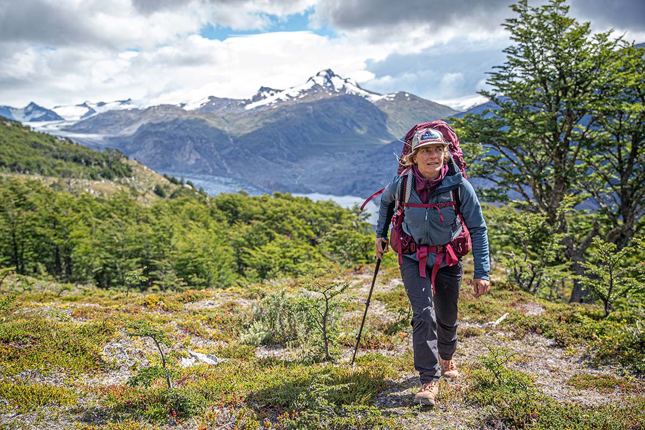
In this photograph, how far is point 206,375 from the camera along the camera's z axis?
527 centimetres

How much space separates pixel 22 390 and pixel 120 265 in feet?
101

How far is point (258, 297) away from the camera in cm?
981

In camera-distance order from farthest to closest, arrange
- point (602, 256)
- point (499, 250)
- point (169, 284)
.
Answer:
1. point (169, 284)
2. point (499, 250)
3. point (602, 256)

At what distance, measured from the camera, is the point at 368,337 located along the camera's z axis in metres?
6.85

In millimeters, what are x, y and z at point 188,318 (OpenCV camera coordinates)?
(-3036, 2342, 8180)

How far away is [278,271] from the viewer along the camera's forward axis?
2289 cm

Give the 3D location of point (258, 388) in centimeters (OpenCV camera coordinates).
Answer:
(-86, 234, 486)

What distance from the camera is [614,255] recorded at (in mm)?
7602

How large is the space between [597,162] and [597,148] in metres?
1.01

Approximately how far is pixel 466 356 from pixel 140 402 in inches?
202

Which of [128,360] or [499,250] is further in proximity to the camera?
[499,250]

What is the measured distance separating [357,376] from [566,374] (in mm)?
3345

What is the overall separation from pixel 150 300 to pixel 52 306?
1976mm

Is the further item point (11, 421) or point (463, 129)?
point (463, 129)

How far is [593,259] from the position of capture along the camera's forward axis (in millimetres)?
12594

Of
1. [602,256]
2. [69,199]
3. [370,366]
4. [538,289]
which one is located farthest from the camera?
[69,199]

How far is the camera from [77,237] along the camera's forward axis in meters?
36.6

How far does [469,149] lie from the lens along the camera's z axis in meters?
15.4

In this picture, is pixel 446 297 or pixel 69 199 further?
pixel 69 199

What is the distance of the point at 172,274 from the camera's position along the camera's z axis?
26.0 m

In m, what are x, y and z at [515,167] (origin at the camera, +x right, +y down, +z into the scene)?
(8.99, -2.22, 16.86)

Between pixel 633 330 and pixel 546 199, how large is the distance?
11438mm
